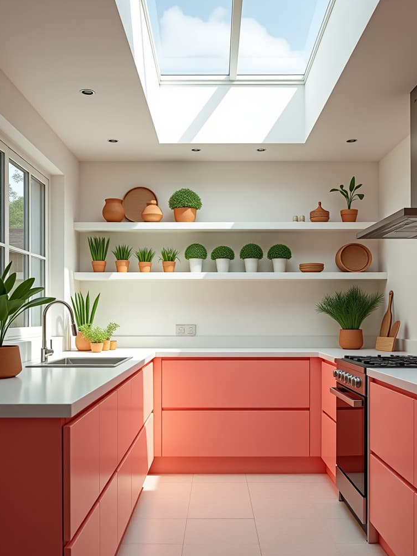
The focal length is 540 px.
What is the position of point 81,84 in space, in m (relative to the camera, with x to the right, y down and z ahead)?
(-0.67, -1.02, 2.86)

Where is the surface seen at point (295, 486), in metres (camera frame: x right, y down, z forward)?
(0.55, 1.32, 3.45)

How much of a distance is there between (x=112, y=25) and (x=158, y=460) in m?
2.74

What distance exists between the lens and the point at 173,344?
4221 mm

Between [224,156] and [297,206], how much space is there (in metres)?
0.70

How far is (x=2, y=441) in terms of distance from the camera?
1524 mm

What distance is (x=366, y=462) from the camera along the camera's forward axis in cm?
263

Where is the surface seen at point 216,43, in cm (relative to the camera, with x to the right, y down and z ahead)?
(5, -145, 337)

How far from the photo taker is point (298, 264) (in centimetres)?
429

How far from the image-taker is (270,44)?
11.2 feet

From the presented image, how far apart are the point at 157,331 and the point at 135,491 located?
1.57 m

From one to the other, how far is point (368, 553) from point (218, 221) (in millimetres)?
2586

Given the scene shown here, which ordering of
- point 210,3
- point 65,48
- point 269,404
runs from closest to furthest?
1. point 65,48
2. point 210,3
3. point 269,404

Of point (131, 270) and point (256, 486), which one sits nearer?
point (256, 486)

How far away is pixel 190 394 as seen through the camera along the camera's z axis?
3.68 metres

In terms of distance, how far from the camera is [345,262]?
13.8 feet

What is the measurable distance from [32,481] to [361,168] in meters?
3.58

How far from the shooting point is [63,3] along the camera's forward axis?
2112 millimetres

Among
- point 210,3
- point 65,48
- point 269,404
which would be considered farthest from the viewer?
point 269,404

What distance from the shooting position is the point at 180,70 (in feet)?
12.1

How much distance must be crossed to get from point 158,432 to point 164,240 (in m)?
1.48

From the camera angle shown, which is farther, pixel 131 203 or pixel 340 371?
pixel 131 203
